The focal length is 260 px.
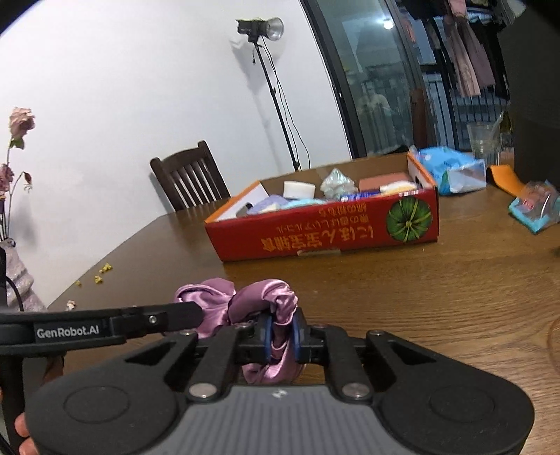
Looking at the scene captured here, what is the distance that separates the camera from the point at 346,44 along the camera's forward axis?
140.3cm

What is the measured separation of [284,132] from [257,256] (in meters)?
1.54

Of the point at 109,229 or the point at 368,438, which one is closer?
the point at 368,438

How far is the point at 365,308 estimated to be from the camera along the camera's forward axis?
0.23 m

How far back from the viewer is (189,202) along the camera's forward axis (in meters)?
1.05

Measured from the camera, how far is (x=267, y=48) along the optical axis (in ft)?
4.73

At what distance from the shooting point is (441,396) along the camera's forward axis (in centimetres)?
4.4

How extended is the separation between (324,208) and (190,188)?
3.037 ft

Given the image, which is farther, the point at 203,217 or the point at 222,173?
the point at 222,173

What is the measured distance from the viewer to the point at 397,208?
0.27 metres

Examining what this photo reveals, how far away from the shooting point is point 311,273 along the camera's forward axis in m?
0.30

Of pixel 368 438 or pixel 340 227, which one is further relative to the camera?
pixel 340 227

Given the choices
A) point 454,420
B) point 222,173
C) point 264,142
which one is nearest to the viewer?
point 454,420

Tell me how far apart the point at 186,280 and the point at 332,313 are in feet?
0.82

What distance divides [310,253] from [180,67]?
1.34m

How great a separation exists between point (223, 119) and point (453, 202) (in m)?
1.42

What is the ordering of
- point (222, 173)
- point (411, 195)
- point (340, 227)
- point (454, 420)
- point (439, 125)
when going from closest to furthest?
point (454, 420)
point (411, 195)
point (340, 227)
point (222, 173)
point (439, 125)

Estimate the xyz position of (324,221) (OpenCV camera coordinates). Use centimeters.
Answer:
(5.2, -3.9, 30.8)

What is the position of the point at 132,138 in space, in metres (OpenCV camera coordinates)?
(-0.592, -0.455, 0.838)

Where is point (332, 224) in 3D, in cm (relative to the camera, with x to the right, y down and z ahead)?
(6.1, -3.5, 30.8)

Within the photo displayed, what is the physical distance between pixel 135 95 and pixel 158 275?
89.0cm

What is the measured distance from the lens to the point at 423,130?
4.120 ft

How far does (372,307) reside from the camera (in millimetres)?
227
